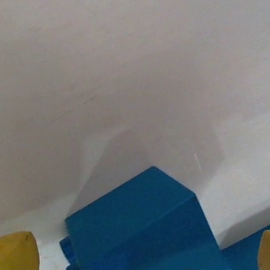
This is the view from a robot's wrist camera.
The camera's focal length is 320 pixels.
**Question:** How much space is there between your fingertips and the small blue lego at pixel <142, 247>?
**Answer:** 0.4 cm

